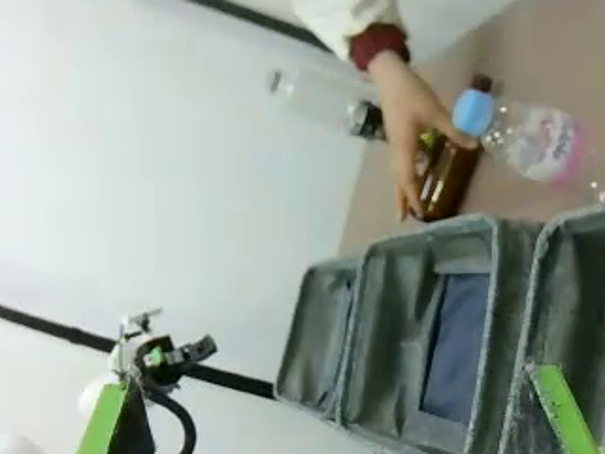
Camera distance of point 266,6? Use centimeters. Reply in plain English.
Answer:
The camera is separated from point 266,6 by 178 cm.
Camera distance of point 25,309? Use centimeters. Reply in plain English.
Answer:
The camera is separated from point 25,309 by 156 cm.
Camera distance of point 174,102? Use centimeters. Reply in plain English.
Answer:
The camera is separated from point 174,102 by 166 cm.
Camera distance of point 225,285? Use centimeters. Reply in plain English.
Answer:
The camera is separated from point 225,285 by 167 cm.
Camera distance of point 392,187? Use centimeters. Reply in plain English.
Answer:
The camera is separated from point 392,187 by 110 cm.
Camera distance of point 249,383? Use centimeters. Reply in plain English.
Answer:
The camera is separated from point 249,383 by 159 cm.
